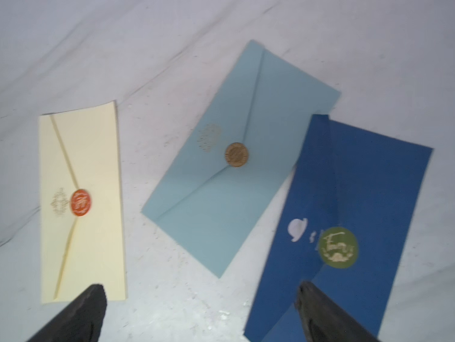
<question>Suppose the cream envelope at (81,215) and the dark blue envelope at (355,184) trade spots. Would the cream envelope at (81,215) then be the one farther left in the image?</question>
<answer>no</answer>
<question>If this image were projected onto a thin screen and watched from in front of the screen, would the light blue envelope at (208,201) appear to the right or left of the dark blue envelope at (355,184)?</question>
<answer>left</answer>
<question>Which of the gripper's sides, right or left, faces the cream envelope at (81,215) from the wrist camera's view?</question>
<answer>left</answer>
